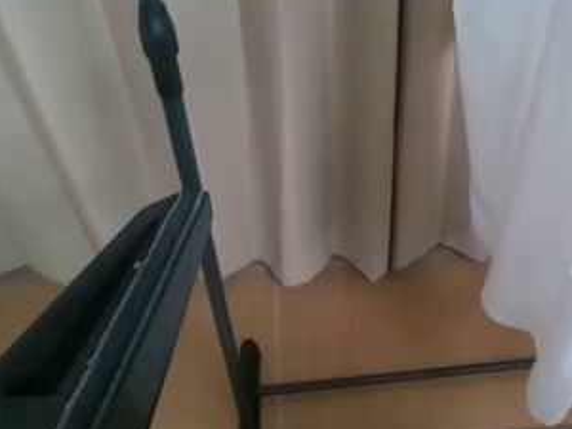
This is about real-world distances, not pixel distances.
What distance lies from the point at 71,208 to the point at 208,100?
1.321ft

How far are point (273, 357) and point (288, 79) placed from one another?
58.6cm

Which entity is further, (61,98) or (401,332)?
(401,332)

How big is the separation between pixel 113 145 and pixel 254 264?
1.411 ft

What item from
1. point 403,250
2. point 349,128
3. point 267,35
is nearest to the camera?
point 267,35

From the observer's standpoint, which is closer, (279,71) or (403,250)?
(279,71)

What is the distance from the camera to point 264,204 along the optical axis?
1.299m

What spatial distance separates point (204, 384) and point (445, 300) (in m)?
0.546

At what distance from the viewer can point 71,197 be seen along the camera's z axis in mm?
1294

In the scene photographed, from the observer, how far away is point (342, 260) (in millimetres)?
1495

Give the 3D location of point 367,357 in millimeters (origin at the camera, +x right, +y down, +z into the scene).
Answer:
(170, 298, 1295)

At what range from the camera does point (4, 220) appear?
136.1 centimetres

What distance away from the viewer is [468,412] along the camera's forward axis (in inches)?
46.48

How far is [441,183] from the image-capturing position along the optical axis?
1.268m

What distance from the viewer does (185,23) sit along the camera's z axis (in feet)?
3.357

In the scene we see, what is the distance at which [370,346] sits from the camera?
131.3cm

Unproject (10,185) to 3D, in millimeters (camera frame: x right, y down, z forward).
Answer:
(-515, -54, 1290)

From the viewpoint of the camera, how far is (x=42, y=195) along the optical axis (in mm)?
1308

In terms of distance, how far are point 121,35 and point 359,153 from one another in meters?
0.451

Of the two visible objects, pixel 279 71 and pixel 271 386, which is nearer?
pixel 279 71

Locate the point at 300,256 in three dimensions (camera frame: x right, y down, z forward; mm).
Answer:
(34, 90, 1369)

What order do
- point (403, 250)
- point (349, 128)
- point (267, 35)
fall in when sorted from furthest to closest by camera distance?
point (403, 250) → point (349, 128) → point (267, 35)

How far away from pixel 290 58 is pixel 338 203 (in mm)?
377
